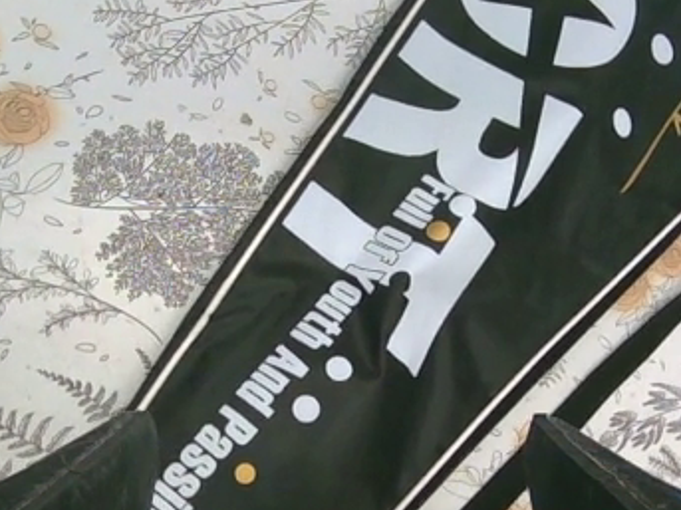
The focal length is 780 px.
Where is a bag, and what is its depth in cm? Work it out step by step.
Location: (622, 20)
Edge pixels: (285, 180), (519, 395)
Size in pixels = √((519 − 285)² + (395 − 180)²) = 318 px
Actual size ≈ 16.4 cm
Distance from the camera = focal length × actual size ÷ size in pixels = 780 × 16.4 ÷ 318 = 40.2 cm
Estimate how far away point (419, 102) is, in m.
0.40
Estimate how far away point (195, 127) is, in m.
0.38
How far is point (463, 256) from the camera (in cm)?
39.4
